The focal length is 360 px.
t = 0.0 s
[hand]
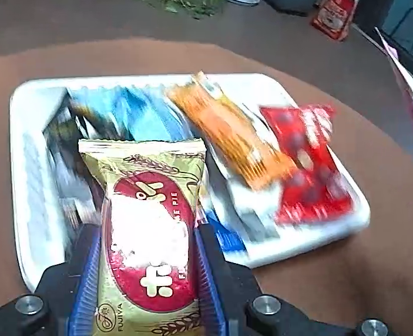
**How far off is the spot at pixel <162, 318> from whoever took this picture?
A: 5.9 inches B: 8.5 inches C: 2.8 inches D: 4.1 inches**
D: 4.1 inches

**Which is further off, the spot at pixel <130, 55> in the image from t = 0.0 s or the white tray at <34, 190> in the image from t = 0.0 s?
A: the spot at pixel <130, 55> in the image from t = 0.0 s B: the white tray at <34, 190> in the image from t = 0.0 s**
A: the spot at pixel <130, 55> in the image from t = 0.0 s

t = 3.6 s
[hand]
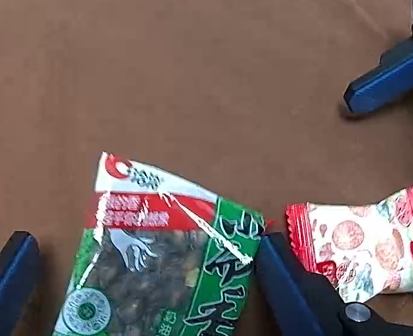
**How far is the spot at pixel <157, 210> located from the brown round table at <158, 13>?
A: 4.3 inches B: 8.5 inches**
A: 4.3 inches

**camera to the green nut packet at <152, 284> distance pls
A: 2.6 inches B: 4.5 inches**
B: 4.5 inches

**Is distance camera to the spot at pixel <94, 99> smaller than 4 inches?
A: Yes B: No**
B: No

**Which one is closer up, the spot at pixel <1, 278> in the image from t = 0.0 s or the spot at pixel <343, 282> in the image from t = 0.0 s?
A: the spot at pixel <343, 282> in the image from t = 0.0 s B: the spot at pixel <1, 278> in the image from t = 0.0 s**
B: the spot at pixel <1, 278> in the image from t = 0.0 s

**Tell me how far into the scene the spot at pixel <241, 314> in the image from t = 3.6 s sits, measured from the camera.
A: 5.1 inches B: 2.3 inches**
A: 5.1 inches

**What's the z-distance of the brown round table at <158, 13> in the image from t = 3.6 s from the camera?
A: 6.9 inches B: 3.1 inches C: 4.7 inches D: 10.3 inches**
A: 6.9 inches

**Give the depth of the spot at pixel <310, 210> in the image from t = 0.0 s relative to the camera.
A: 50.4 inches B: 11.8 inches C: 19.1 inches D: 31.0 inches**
B: 11.8 inches

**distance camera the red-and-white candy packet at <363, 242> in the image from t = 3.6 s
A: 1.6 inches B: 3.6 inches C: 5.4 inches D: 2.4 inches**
C: 5.4 inches

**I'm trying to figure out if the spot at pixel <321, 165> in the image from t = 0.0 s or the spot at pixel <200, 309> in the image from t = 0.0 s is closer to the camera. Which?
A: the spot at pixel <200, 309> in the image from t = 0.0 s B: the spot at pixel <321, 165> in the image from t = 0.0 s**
A: the spot at pixel <200, 309> in the image from t = 0.0 s

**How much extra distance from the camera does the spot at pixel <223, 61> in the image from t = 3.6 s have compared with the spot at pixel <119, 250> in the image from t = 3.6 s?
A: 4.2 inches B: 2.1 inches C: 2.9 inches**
B: 2.1 inches

